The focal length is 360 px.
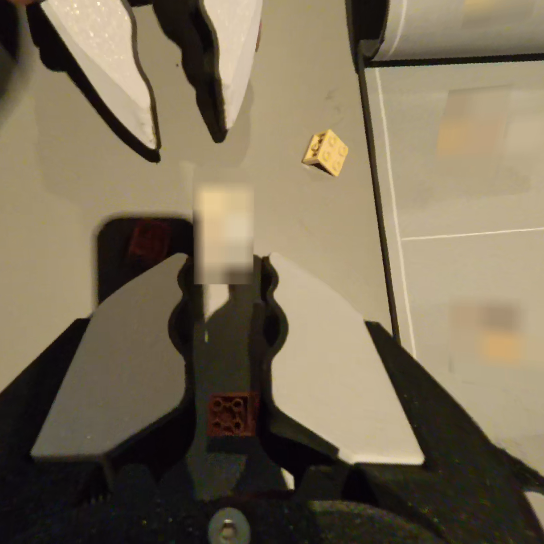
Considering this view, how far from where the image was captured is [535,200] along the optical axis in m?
0.20

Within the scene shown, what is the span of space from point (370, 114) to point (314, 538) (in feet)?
0.59

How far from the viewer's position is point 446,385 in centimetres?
17.4

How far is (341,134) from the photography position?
0.19 metres

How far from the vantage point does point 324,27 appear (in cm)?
19.3

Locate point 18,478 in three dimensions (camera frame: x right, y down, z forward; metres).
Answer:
(-0.042, 0.034, 0.053)

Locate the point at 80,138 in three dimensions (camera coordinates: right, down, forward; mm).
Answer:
(-92, -63, 161)

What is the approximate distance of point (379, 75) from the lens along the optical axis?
0.19 metres

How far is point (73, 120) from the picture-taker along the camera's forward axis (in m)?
0.16

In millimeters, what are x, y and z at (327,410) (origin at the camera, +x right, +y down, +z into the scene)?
(10, 28, 72)

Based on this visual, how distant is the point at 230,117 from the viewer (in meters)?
0.15

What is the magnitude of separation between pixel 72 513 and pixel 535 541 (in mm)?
68

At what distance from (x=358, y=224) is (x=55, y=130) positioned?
0.495 feet

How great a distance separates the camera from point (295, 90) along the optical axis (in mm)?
185

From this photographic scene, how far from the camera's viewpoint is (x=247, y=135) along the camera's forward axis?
177mm
